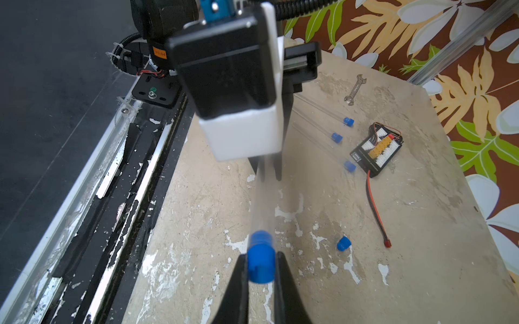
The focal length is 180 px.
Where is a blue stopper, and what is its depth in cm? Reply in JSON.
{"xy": [261, 265], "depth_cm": 8.6}
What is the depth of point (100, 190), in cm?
25.5
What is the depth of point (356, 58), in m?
0.638
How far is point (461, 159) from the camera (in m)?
0.512
